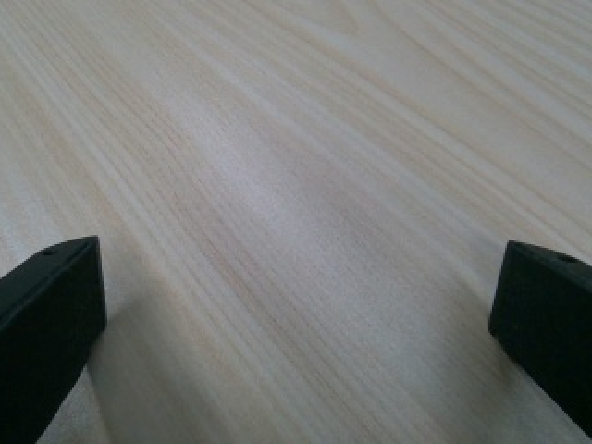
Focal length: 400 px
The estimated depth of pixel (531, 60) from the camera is 14.6 centimetres.
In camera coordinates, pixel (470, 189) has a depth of 11.9 centimetres.
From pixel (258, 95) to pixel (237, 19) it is 3.9 centimetres.
